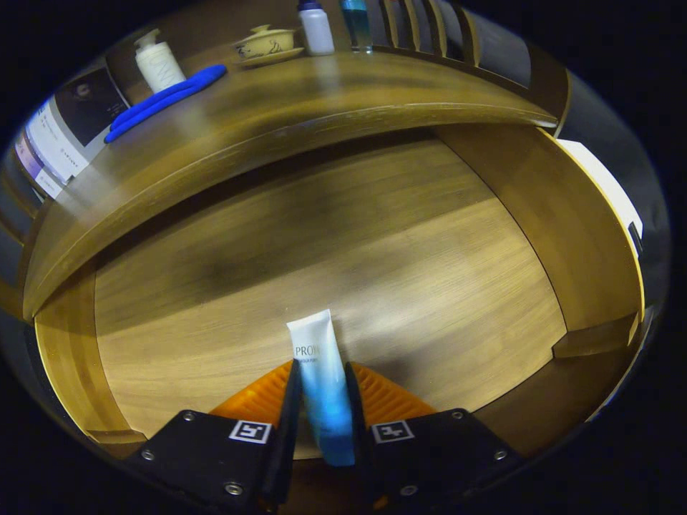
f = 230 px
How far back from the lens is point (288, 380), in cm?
~11.0 centimetres
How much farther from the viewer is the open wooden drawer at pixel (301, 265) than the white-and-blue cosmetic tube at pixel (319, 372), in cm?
~5.2 centimetres
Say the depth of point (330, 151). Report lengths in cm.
~21.6 centimetres
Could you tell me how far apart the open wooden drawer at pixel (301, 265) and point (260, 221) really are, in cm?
~5.9 centimetres
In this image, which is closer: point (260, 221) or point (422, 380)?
point (422, 380)
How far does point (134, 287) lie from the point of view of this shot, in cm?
~16.8 centimetres
